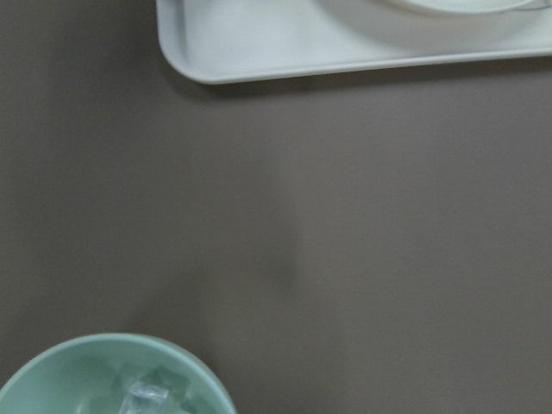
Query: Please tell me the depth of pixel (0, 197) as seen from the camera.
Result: 257 mm.
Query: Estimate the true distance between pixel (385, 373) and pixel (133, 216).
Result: 185 mm.
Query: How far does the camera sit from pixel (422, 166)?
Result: 256 mm.
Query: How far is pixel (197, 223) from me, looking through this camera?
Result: 254 mm.
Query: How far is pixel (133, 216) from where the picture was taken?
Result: 255 mm.
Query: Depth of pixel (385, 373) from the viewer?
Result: 244 mm.
